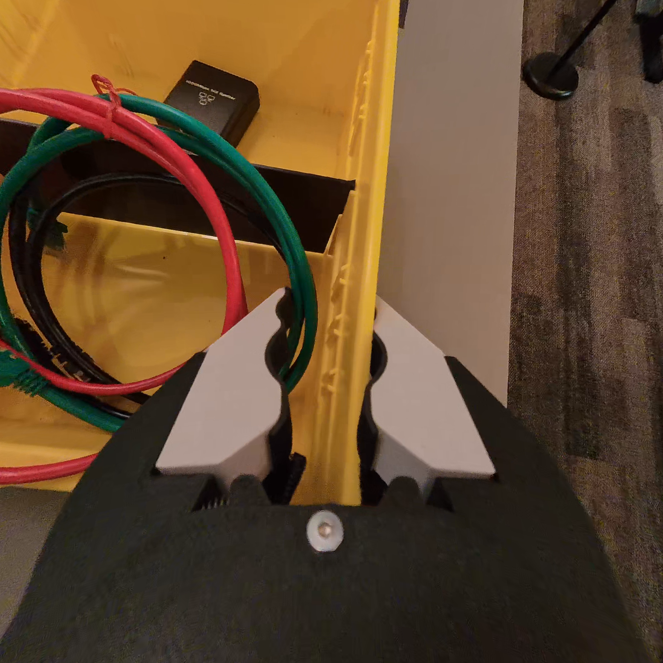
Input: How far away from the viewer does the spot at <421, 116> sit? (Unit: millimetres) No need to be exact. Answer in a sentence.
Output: The depth is 259 millimetres.
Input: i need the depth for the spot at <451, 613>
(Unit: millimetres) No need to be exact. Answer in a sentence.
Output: It's about 43 millimetres away.
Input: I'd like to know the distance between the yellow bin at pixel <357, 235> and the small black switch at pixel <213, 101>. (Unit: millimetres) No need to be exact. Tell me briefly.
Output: Straight line: 175 millimetres.
